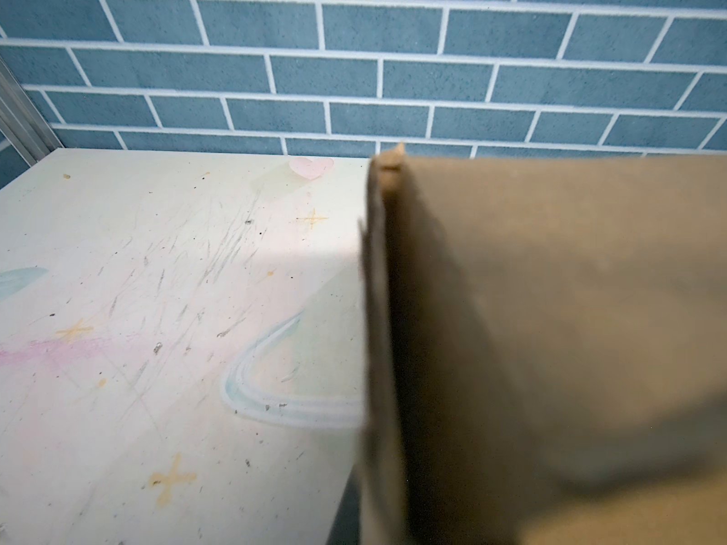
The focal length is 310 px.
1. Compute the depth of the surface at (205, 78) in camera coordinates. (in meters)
Depth: 0.38 meters.
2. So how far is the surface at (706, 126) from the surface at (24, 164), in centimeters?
About 85 centimeters, straight-line.
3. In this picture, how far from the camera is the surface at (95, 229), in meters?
It's roughly 0.30 meters from the lens.
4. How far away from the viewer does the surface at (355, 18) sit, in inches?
That's 13 inches.
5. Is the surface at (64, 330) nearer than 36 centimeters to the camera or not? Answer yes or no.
Yes.
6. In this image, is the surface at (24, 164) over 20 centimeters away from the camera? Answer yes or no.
Yes.
